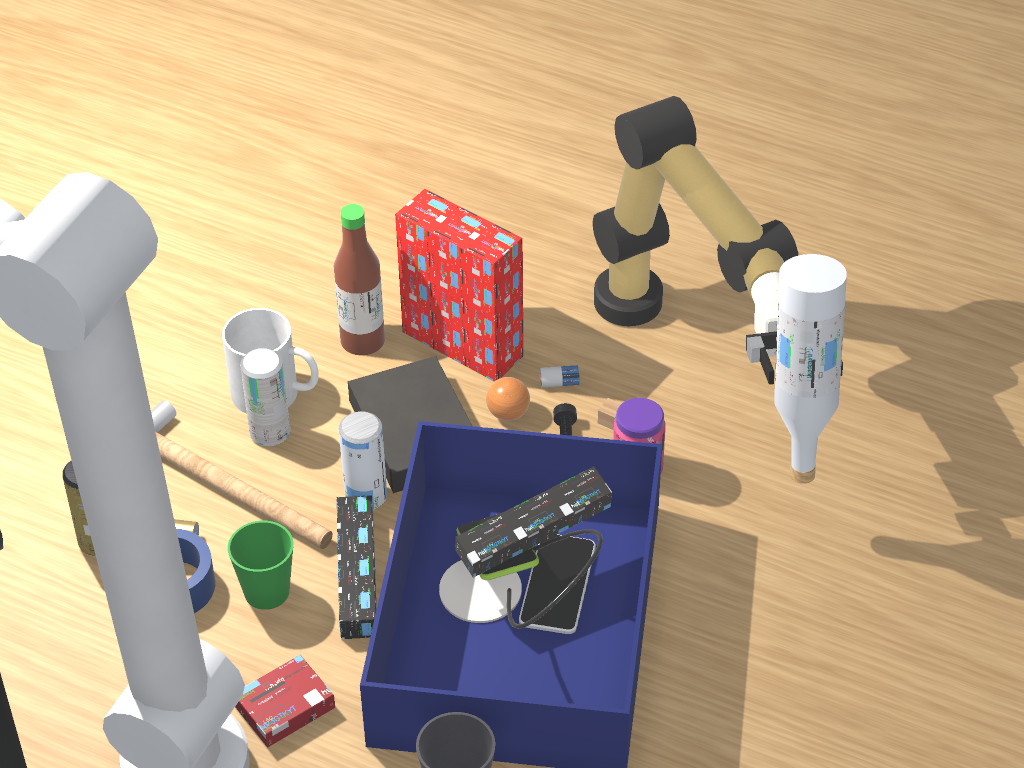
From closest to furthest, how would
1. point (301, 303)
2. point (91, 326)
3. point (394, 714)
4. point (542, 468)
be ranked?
point (91, 326)
point (394, 714)
point (542, 468)
point (301, 303)

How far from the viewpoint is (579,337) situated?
10.079ft

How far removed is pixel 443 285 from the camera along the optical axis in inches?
116.33

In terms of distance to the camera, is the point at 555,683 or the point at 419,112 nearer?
the point at 555,683

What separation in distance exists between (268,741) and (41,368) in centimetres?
69.8

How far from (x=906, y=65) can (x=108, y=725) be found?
1.660 m

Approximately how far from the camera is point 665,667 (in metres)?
2.696

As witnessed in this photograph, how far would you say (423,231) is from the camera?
2.910 meters

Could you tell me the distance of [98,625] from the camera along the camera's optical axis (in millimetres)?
2746

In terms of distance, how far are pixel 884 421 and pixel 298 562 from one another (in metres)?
0.779

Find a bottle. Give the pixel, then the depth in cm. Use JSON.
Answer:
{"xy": [358, 287], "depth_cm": 296.1}

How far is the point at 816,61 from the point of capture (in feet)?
11.389

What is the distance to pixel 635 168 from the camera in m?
2.834

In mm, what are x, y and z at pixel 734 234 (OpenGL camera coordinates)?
(277, 186, -2850)

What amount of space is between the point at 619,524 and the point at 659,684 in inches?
9.64

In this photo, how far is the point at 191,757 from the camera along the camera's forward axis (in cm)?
246.7

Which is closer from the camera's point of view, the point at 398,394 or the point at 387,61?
the point at 398,394

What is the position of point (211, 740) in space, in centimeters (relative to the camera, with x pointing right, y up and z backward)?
(-33.0, -39.2, -251.4)

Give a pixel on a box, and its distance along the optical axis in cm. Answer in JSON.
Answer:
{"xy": [356, 566], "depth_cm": 276.0}
